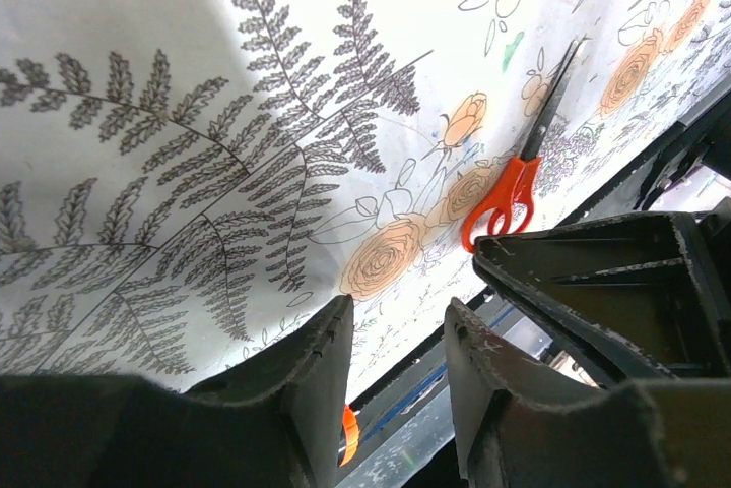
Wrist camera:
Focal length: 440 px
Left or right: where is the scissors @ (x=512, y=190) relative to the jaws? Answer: I'd say right.
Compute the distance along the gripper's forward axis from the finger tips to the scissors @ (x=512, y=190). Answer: About 5.8 centimetres.
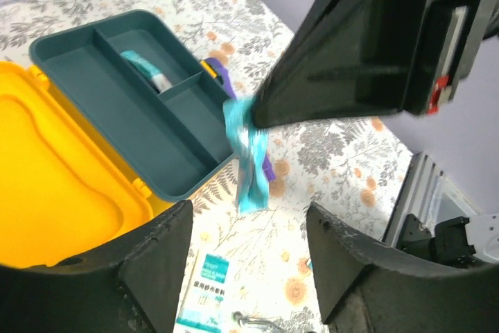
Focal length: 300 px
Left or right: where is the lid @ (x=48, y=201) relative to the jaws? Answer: I'd say left.
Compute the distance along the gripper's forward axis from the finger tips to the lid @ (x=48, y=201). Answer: About 7.5 centimetres.
